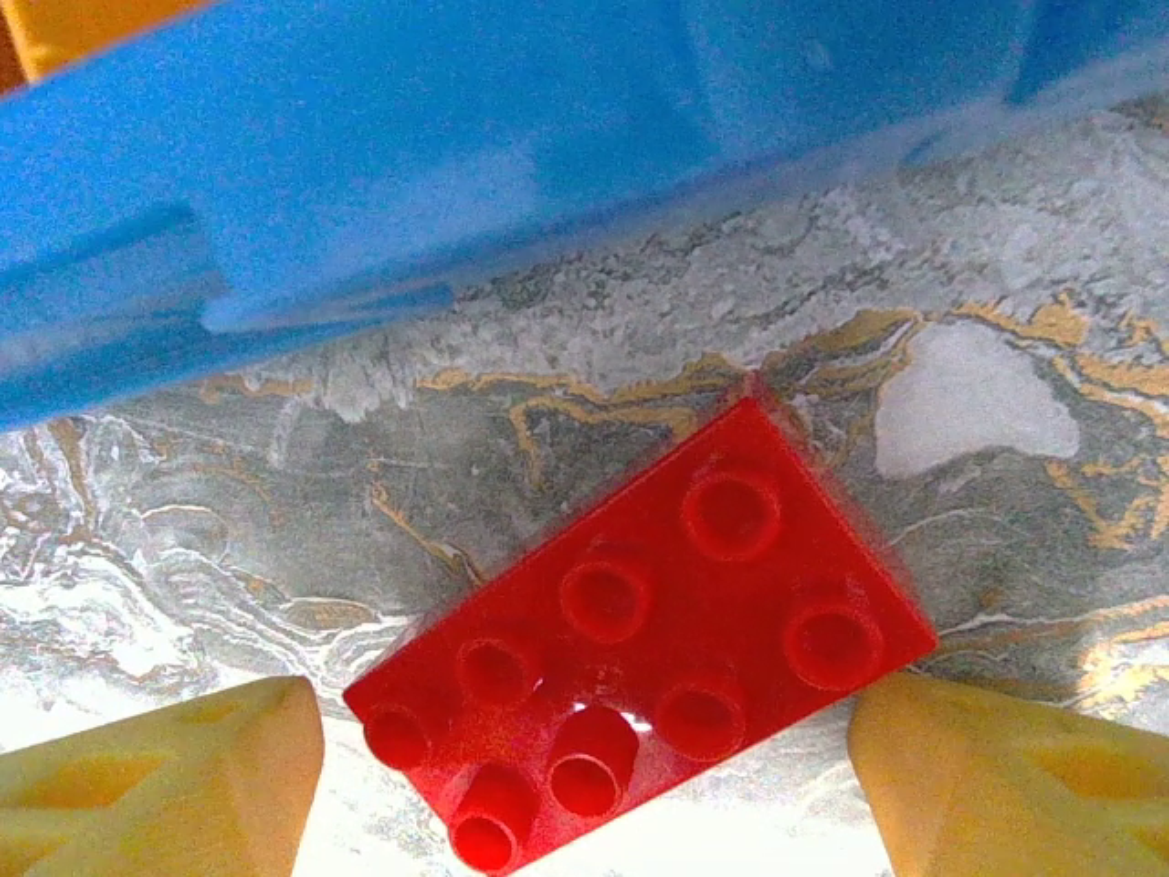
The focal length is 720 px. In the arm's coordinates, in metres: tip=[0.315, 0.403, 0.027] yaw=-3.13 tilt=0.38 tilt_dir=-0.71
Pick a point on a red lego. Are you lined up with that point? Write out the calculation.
Red lego: pixel (649, 686)
Spot straight below the gripper: (595, 709)
Error right in the image ≈ 0.010 m
Error up in the image ≈ 0.011 m
Image right, in the arm's axes = (cos(yaw), sin(yaw)) = (cos(-3.13), sin(-3.13)) = (-1.000, -0.012)
Image up, in the arm's axes = (-sin(yaw), cos(yaw)) = (0.012, -1.000)
Move = error right × image right + error up × image up = 0.010 × (-1.000, -0.012) + 0.011 × (0.012, -1.000) = (-0.010, -0.011) m
Target = tip + move = (0.315, 0.403) + (-0.010, -0.011) = (0.305, 0.392) m
Length of the move = √((-0.010)² + (-0.011)²) = 0.015 m
Lined up (within 0.02 m)? 0.015 < 0.02, so yes
